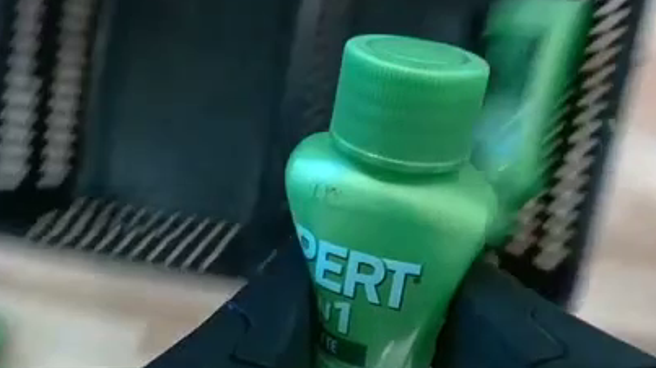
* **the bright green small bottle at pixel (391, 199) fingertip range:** 0.038 meters
